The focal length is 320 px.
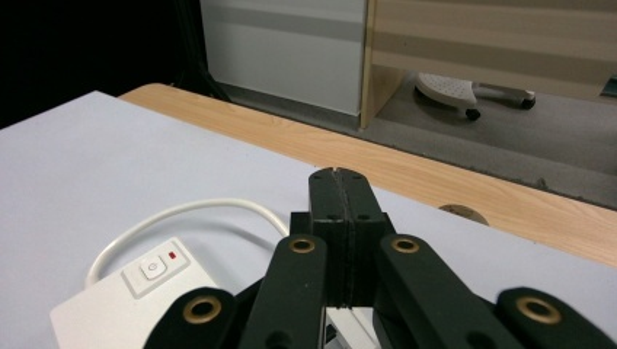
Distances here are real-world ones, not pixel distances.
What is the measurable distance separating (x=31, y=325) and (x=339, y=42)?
53.62 inches

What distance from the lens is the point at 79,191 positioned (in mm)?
316

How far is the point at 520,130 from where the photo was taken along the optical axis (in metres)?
1.516

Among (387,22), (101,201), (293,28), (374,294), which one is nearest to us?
(374,294)

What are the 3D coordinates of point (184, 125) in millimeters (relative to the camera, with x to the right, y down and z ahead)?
(-160, -63, 408)

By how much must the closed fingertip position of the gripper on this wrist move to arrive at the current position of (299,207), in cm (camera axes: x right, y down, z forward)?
(-1.7, 2.3, 17.5)

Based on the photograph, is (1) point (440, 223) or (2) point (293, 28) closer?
(1) point (440, 223)

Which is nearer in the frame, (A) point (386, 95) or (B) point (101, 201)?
(B) point (101, 201)

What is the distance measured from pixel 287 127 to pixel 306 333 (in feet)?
1.303

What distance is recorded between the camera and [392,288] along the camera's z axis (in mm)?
64

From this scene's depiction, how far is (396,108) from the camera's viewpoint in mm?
1719

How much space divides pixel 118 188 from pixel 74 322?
0.523ft

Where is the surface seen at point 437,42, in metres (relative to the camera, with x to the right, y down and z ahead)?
(0.489, -0.497, 1.190)

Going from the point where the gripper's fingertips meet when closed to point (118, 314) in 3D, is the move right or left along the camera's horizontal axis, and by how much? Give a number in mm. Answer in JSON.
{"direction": "left", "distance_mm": 122}

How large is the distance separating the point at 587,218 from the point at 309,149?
28.4 centimetres

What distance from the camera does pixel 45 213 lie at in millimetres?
293

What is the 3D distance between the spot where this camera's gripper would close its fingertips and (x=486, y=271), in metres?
0.180

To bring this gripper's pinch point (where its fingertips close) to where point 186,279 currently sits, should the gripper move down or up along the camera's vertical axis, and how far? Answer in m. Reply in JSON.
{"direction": "down", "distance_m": 0.062}

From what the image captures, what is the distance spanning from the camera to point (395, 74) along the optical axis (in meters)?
1.718

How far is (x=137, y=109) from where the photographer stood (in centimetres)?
44.9

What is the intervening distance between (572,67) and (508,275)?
115.1cm

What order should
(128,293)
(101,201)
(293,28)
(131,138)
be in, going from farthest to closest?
1. (293,28)
2. (131,138)
3. (101,201)
4. (128,293)

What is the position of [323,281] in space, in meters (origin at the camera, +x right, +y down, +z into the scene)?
(0.003, 0.021, 0.061)

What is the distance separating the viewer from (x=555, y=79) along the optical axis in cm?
106.2

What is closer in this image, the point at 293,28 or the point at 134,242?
the point at 134,242

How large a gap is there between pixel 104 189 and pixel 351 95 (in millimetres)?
1274

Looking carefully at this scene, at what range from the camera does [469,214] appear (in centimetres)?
30.0
